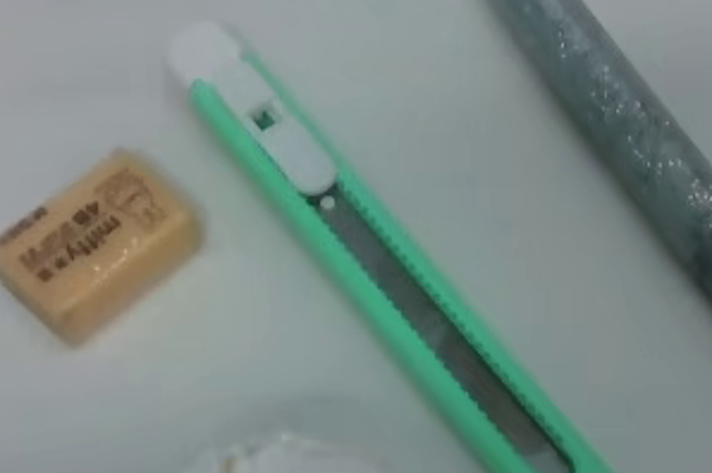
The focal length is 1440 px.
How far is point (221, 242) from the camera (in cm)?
27.1
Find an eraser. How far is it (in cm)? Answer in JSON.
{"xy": [96, 242], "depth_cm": 25.8}
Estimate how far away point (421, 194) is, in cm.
27.7
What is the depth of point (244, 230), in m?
0.27
